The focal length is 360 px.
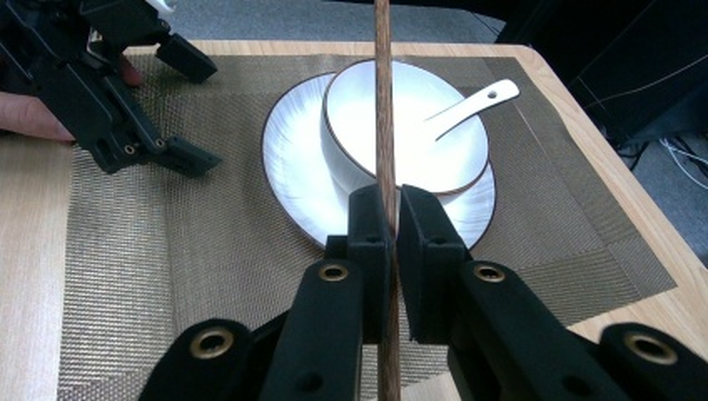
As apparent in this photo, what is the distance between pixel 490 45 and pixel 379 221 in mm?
443

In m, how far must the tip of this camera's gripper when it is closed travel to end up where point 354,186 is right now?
0.113

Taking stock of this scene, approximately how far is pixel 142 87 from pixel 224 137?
80 millimetres

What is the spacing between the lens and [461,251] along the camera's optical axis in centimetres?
7.7

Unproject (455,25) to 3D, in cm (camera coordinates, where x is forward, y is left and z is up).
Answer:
(150.3, -42.3, 72.5)

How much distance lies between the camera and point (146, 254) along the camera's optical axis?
22.5 centimetres

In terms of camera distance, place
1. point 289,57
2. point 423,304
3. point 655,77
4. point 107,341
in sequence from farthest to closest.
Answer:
point 655,77
point 289,57
point 107,341
point 423,304

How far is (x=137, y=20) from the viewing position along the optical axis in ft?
0.623

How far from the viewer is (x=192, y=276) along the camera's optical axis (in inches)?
8.86

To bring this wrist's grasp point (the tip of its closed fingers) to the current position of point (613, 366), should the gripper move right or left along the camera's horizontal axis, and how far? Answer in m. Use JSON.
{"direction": "right", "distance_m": 0.031}

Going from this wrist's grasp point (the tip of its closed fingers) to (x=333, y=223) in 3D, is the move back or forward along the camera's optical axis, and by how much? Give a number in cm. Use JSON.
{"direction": "forward", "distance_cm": 14.7}

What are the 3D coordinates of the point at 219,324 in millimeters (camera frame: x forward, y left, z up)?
(61, 23, -21)

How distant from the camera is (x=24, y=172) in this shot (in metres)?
0.232

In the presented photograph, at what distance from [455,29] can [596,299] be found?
57.27 inches

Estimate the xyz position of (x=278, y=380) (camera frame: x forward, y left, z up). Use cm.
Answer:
(4.9, 1.0, -2.4)

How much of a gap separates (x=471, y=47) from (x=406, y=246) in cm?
41.8

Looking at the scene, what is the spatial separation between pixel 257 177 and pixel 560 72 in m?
1.333

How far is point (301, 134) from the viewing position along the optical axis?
0.286 meters

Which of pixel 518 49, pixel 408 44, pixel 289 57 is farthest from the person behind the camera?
pixel 518 49

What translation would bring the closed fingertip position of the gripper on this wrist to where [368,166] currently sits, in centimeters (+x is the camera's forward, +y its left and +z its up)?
(13.2, -0.1, 2.9)

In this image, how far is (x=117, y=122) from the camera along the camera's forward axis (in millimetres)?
190

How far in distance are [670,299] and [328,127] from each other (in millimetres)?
328

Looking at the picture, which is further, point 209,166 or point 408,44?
point 408,44

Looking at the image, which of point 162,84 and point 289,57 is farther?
point 289,57

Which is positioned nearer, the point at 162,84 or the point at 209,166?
the point at 209,166

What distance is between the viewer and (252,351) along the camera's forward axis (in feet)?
0.193

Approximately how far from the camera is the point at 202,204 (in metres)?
0.251
